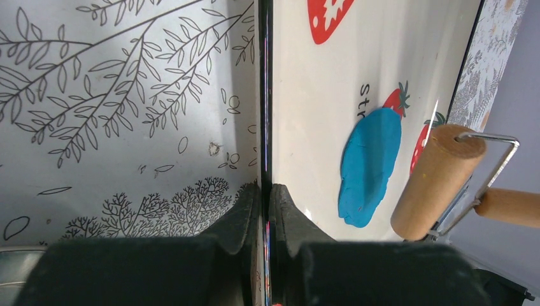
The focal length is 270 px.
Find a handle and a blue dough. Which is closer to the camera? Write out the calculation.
Handle: at (511, 206), depth ≈ 18.0 cm
Blue dough: at (372, 148), depth ≈ 22.9 cm
Comparison: 18.0 < 22.9
Closer: handle
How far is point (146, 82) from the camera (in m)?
0.098
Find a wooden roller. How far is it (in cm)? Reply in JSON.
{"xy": [451, 157], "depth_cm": 15.9}
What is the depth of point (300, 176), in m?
0.177
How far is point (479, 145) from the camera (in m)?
0.159
